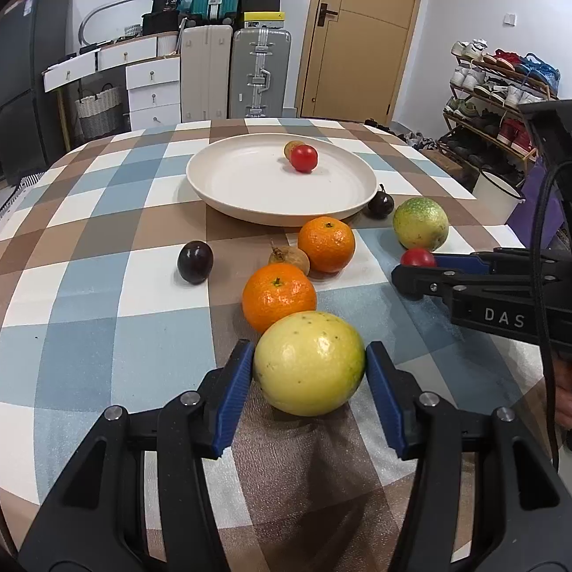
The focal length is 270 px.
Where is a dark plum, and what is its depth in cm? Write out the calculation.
Position in the image: (195, 261)
Endpoints: (185, 281), (205, 242)
Size in pixels = sqrt((205 - 185)^2 + (281 - 242)^2) = 44 px
Real size ≈ 3.3 cm
Distance = focal length * real size / size in pixels = 270 * 3.3 / 44 = 20.2 cm
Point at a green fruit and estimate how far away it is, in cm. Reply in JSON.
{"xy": [421, 223], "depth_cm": 23.3}
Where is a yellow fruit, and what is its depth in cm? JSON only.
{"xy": [311, 363], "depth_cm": 9.7}
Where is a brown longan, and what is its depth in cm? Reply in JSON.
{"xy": [291, 146], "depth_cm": 34.3}
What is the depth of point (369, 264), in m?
0.245
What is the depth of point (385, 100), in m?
2.249
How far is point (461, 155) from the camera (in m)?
1.510
